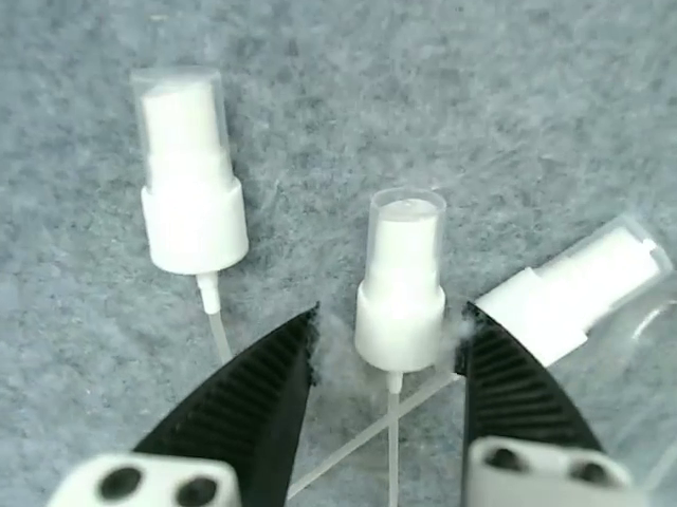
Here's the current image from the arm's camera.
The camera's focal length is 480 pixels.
**Question:** how far apart the point at (x=526, y=92) and the worktop at (x=476, y=105)
**Answer:** Approx. 12 millimeters.

**Question:** how far apart the point at (x=597, y=177) and the point at (x=131, y=219)
**Answer:** Approx. 129 millimeters.

**Question:** how far apart the point at (x=58, y=195) and the point at (x=308, y=124)
**Answer:** Approx. 74 millimeters.

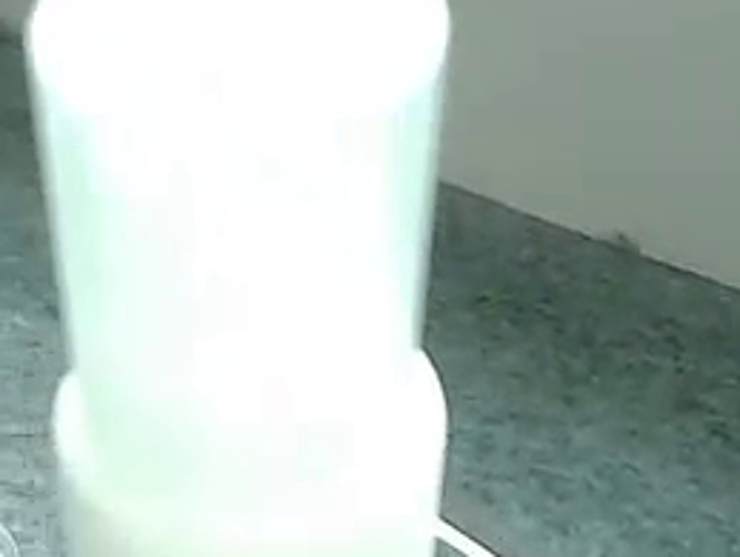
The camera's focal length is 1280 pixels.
**Question:** how far apart the point at (x=592, y=418) and the point at (x=478, y=224)
**Answer:** Approx. 103 millimeters.

**Question:** how far apart the point at (x=558, y=281) and the point at (x=564, y=104)
**Answer:** Approx. 62 millimeters.

**Question:** how far apart the point at (x=701, y=232) and the point at (x=492, y=392)
**Answer:** Approx. 126 millimeters.

